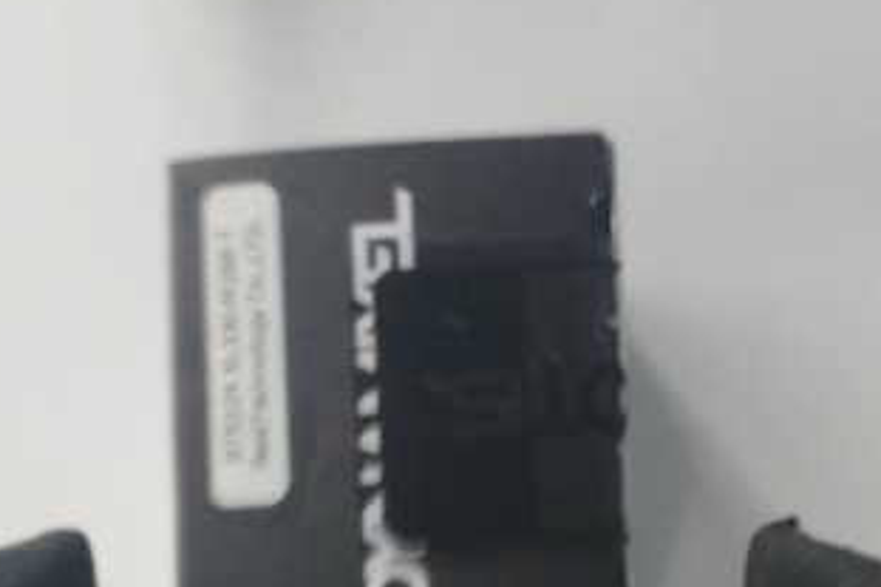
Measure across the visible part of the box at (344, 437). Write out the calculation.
True size ≈ 4.7 cm
Opposite edges: (176, 446), (618, 424)
Apparent size = √((618 − 176)² + (446 − 424)²) = 443 px
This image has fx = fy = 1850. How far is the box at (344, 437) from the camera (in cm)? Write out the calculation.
Distance from the camera = focal length × true size / apparent size = 1850 × 4.7 / 443 = 19.6 cm
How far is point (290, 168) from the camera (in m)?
0.199
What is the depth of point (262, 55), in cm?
25.7
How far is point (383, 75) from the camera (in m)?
0.255
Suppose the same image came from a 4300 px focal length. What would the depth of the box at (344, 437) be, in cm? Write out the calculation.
Distance from the camera = focal length × true size / apparent size = 4300 × 4.7 / 443 = 45.6 cm
